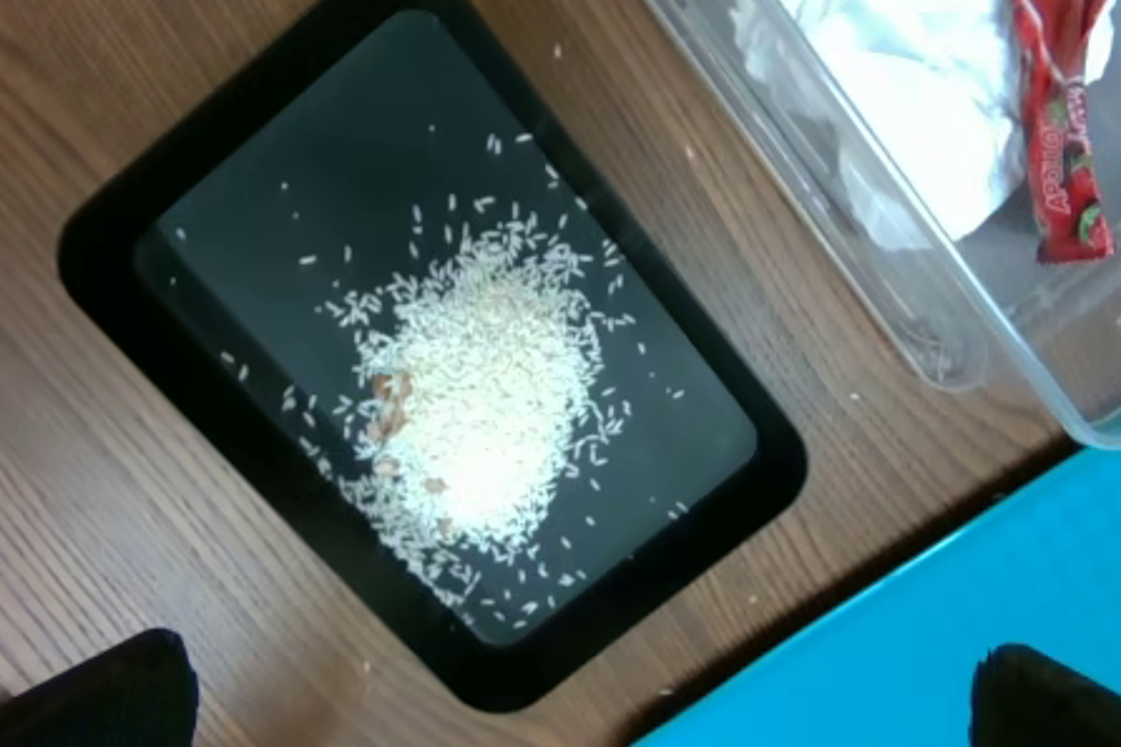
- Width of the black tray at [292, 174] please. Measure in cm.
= 20.8
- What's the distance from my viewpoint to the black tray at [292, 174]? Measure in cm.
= 34.3
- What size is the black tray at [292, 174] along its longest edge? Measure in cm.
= 29.5
